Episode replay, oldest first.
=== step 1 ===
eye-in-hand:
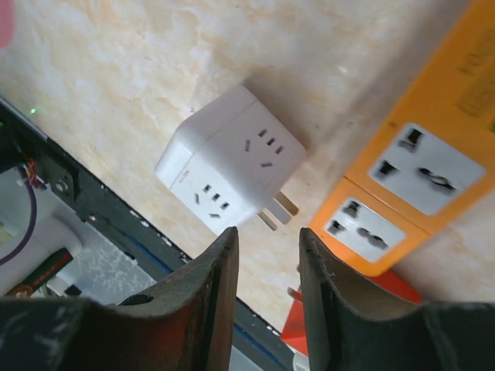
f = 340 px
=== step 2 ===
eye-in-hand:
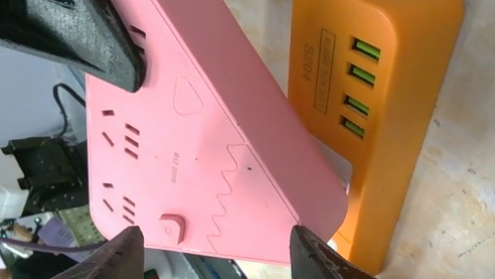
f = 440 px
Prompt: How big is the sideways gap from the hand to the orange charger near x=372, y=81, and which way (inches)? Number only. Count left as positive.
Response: -2

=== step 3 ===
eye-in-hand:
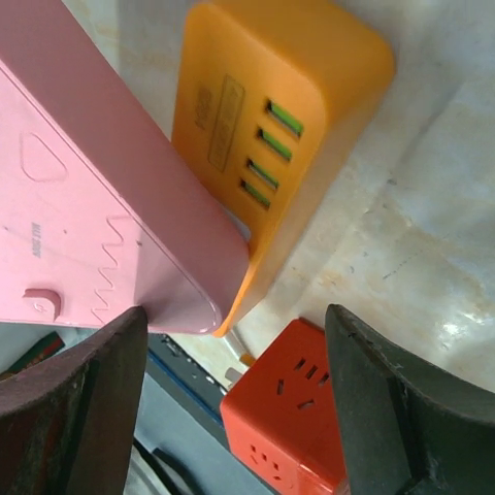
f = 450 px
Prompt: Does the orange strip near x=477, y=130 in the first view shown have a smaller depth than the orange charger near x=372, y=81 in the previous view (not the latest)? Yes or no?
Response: Yes.

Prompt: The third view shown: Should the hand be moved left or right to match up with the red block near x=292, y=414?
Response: right

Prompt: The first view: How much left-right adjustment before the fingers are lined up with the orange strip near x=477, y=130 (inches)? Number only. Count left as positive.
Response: -3

